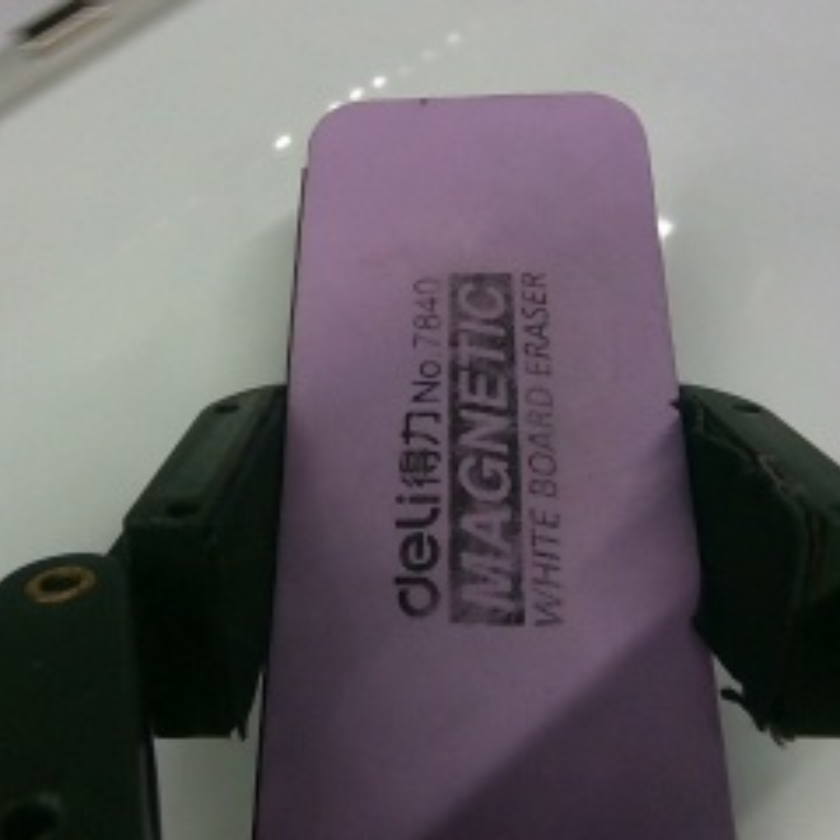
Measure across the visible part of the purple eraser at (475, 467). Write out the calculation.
Real size ≈ 4.5 cm
Opposite edges: (288, 467), (684, 467)
Apparent size = 684 − 288 = 396 px
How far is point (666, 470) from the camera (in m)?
0.085
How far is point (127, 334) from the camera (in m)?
0.139
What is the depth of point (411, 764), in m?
0.076
